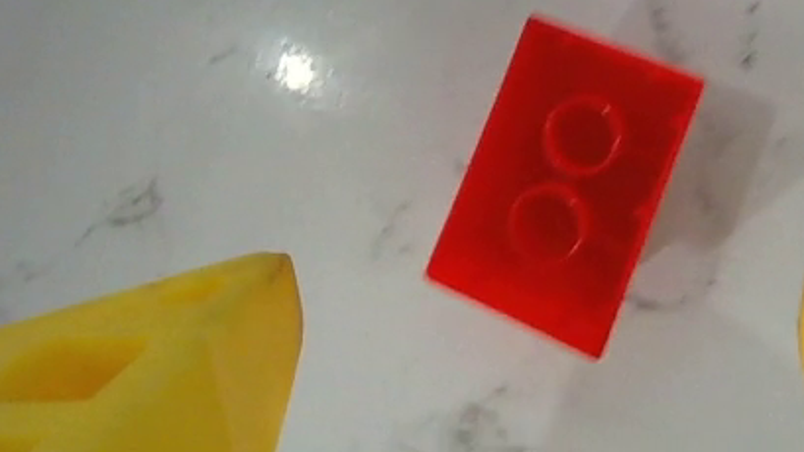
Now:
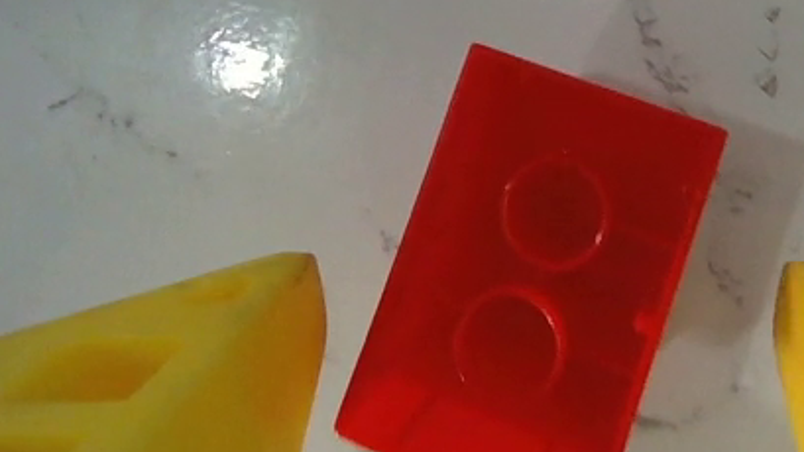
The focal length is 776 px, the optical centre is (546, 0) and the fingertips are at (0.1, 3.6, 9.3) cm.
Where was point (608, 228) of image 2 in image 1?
[619, 147]
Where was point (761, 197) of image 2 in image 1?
[738, 142]
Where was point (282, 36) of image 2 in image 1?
[386, 13]
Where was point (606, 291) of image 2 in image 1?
[614, 193]
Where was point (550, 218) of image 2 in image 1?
[579, 139]
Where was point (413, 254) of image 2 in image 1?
[482, 161]
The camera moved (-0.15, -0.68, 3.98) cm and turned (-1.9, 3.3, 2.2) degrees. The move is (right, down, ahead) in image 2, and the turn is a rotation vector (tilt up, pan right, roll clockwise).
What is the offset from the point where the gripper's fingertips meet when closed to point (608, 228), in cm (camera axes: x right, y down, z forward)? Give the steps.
In image 1: (619, 147)
Lens distortion: small
With the camera's turn undone = (619, 147) rotated by (1.9, -3.3, -2.2) degrees = (579, 118)
Disparity in y = 118 - 228 = -110 px
Pixels from centre = 118 - 0 = 118 px
Depth = (focal length * move down - pixels from centre * move ahead) / disparity = (776 * (-0.68) - 118 * 3.98) / (-110) = (-527.68 - 469.64) / (-110) = -997.32 / (-110) = 9.1 cm
Right of the camera = (x - centre x) * depth / focal length = (608 - 546) * 9.1 / 776 = 0.7 cm
Down from the camera = (y - centre y) * depth / focal length = (228 - 0) * 9.1 / 776 = 2.7 cm
Offset = (right, down, depth) - fingertips = (0.7, 2.7, 9.1) - (0.1, 3.6, 9.3) = (0.6, -0.9, -0.2) cm
Is that point where the fingertips would close? yes
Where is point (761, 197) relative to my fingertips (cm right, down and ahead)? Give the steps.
In image 1: (738, 142)
Lens distortion: small
With the camera's turn undone = (738, 142) rotated by (1.9, -3.3, -2.2) degrees = (695, 107)
Disparity in y = 107 - 197 = -90 px
Pixels from centre = 107 - 0 = 107 px
Depth = (focal length * move down - pixels from centre * move ahead) / disparity = (776 * (-0.68) - 107 * 3.98) / (-90) = (-527.68 - 425.86) / (-90) = -953.54 / (-90) = 10.6 cm
Right of the camera = (x - centre x) * depth / focal length = (761 - 546) * 10.6 / 776 = 2.9 cm
Down from the camera = (y - centre y) * depth / focal length = (197 - 0) * 10.6 / 776 = 2.7 cm
Offset = (right, down, depth) - fingertips = (2.9, 2.7, 10.6) - (0.1, 3.6, 9.3) = (2.8, -0.9, 1.3) cm
Is that point where the fingertips would close? no
